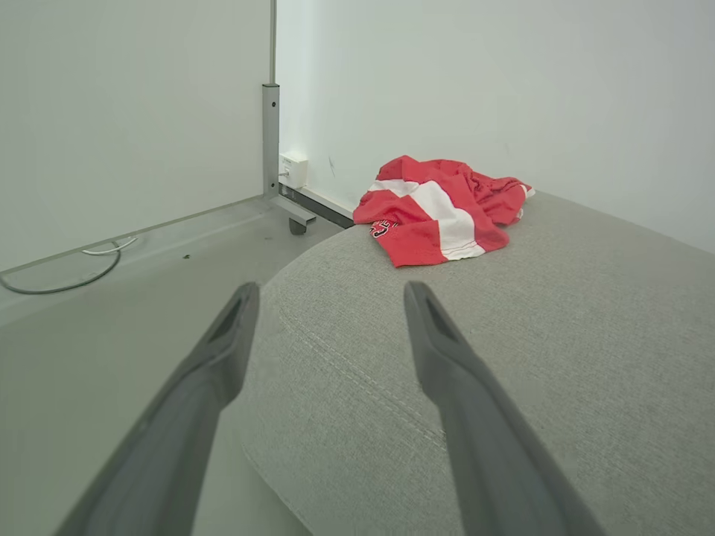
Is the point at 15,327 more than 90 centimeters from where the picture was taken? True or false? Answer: False
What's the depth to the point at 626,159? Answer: 62.7 centimeters
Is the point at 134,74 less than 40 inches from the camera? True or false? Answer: True
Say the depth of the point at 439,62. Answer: 75.0 centimeters
